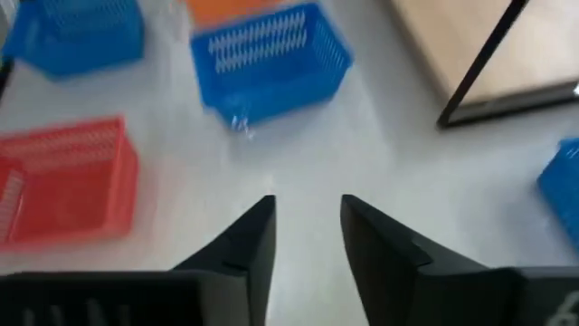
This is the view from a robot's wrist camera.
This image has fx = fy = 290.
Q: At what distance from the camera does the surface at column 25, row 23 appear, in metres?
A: Roughly 0.378 m.
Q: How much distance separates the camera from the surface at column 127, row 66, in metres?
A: 0.384 m from the camera.
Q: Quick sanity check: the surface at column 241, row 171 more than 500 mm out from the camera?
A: no
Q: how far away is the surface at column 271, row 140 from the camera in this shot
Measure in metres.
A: About 0.312 m from the camera.
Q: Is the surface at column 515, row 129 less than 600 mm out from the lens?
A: yes
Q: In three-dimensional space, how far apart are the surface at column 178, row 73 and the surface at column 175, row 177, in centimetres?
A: Roughly 14.4 cm.
